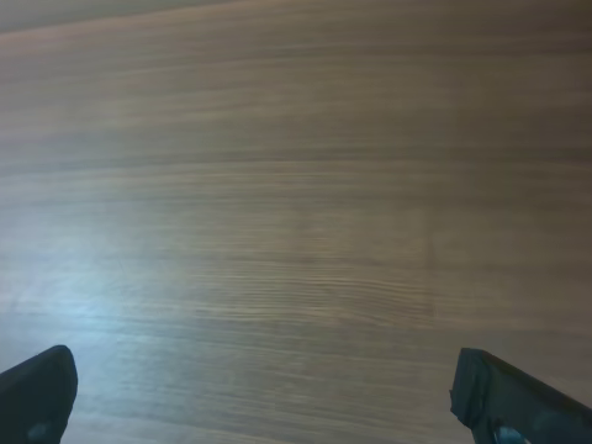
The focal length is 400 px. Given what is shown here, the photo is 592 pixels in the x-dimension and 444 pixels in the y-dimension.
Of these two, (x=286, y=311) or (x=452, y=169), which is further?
(x=452, y=169)

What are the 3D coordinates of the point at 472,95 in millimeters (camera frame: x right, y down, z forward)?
(169, -121, 392)

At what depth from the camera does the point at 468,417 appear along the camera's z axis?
3.72 inches

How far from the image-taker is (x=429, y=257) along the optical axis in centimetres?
33.5

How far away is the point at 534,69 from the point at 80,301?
0.483m

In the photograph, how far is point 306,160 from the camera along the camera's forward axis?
0.387 metres

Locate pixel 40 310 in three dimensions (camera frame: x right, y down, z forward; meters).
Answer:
(-0.241, 0.083, 0.359)

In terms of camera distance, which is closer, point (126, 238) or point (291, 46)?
point (126, 238)

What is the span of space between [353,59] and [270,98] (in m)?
0.097

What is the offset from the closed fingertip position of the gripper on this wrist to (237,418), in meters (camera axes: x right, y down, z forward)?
(-0.039, 0.116, 0.208)

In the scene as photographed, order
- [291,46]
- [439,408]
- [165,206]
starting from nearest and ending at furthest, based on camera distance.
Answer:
[439,408], [165,206], [291,46]

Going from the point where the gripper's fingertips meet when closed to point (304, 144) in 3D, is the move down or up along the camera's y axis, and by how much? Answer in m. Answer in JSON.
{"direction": "up", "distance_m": 0.110}

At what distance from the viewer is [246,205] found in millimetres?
376

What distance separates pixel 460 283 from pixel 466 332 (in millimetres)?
38

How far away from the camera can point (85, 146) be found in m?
0.432

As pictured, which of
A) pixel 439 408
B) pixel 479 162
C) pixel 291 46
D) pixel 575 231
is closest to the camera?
pixel 439 408

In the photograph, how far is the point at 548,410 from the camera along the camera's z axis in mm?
69

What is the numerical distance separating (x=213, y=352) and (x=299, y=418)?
85 millimetres

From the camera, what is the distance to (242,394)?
0.309 meters

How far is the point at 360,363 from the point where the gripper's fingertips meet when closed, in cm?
23.3

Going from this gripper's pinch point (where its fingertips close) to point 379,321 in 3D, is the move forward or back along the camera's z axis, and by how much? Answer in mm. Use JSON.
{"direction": "forward", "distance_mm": 224}

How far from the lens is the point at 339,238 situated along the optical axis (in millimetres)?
351

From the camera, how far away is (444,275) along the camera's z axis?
32.7 centimetres

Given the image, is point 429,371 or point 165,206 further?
point 165,206

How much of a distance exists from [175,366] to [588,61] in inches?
18.42

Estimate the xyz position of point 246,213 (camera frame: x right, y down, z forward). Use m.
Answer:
(-0.047, -0.008, 0.373)

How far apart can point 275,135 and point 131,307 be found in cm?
21.5
